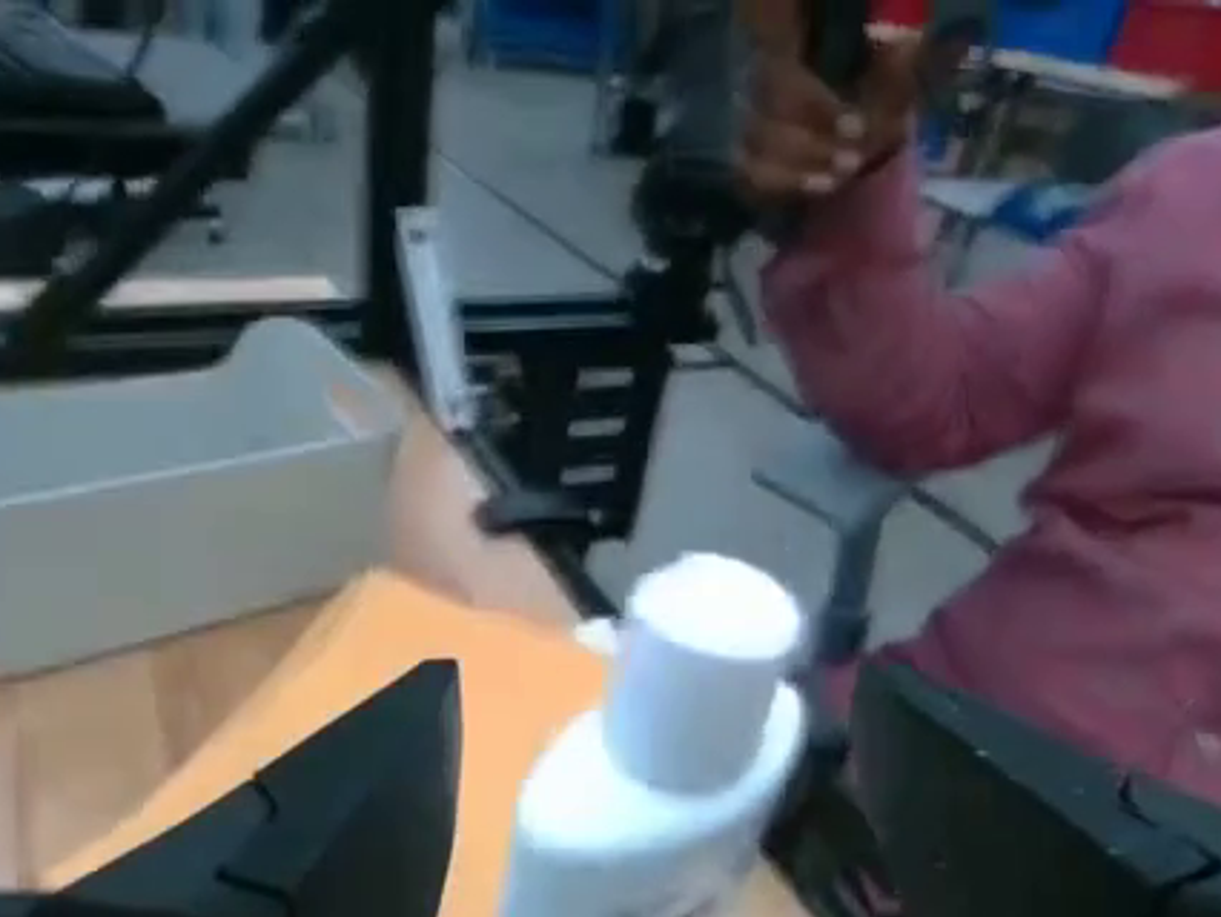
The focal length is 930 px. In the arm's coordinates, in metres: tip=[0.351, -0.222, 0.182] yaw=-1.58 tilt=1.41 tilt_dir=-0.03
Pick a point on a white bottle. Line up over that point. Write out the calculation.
White bottle: pixel (660, 775)
Where the gripper would land: (598, 893)
Gap right in the picture ≈ 0.007 m
Gap up in the picture ≈ 0.010 m
Picture right, in the arm's axes = (cos(yaw), sin(yaw)) = (cos(-1.58), sin(-1.58)) = (-0.009, -1.000)
Picture up, in the arm's axes = (-sin(yaw), cos(yaw)) = (1.000, -0.009)
Move = gap right × picture right + gap up × picture up = 0.007 × (-0.009, -1.000) + 0.010 × (1.000, -0.009) = (0.010, -0.007) m
New position = tip + move = (0.351, -0.222) + (0.010, -0.007) = (0.361, -0.229) m
Distance to move = √(0.010² + (-0.007)²) = 0.012 m
Lined up to begin with (within 0.02 m)? 0.012 < 0.02, so yes
